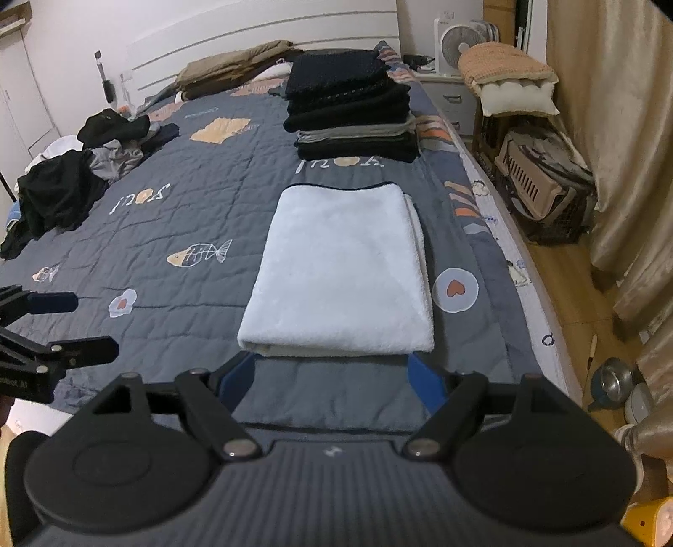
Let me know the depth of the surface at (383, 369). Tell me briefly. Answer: I'd estimate 338 mm.
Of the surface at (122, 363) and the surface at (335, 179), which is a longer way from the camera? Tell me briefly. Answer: The surface at (335, 179), I'd say.
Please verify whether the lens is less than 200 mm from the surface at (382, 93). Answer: no
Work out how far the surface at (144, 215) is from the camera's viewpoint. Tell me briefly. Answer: I'd estimate 651 mm.
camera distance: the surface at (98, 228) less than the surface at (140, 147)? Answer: yes
